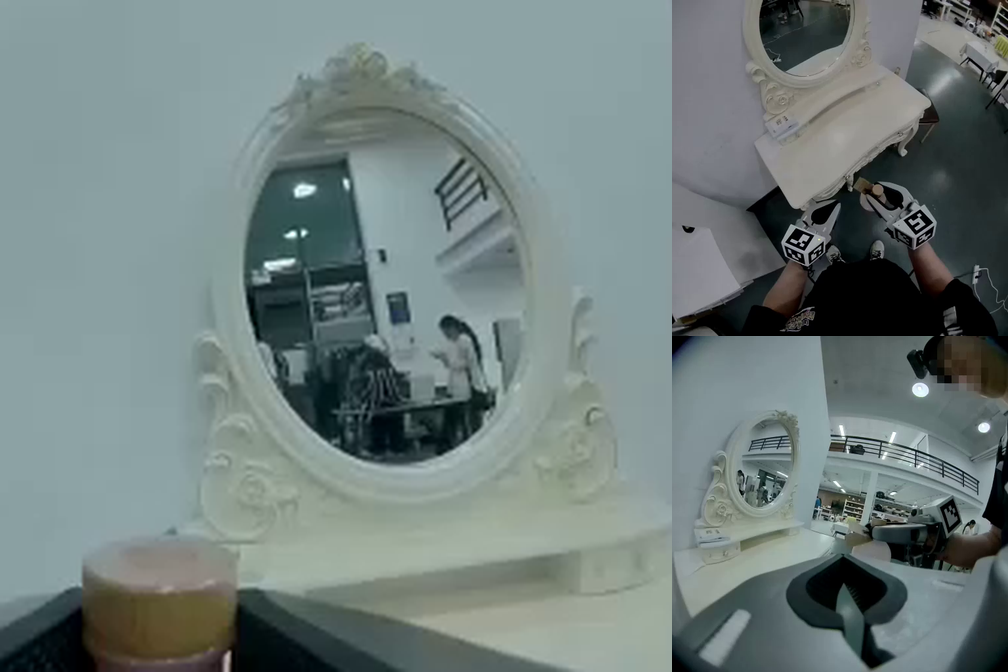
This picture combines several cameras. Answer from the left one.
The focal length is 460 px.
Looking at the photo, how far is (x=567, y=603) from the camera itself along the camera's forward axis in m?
0.58

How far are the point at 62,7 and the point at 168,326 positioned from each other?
2.370ft

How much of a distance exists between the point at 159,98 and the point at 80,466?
0.66m

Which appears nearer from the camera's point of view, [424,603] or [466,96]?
[424,603]

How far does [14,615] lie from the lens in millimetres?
67

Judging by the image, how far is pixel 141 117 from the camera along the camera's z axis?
715 millimetres

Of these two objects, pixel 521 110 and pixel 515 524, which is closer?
pixel 515 524

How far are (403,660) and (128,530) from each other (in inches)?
28.40

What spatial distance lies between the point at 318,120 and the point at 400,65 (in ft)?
0.53

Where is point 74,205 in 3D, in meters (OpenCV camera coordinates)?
(-0.435, -0.239, 0.693)

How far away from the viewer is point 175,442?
2.204ft

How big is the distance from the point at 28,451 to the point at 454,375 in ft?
2.37

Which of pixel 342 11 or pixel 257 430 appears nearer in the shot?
pixel 257 430

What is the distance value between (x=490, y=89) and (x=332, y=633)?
2.861 feet

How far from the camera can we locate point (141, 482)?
2.171 ft

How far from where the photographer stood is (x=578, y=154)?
0.78m

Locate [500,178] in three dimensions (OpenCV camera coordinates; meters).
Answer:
(0.272, -0.252, 0.761)

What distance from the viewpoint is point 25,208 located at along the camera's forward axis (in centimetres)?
68.5

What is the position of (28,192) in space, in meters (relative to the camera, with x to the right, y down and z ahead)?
(-0.532, -0.275, 0.688)

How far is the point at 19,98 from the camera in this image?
2.303 feet

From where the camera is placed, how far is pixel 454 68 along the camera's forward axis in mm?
762
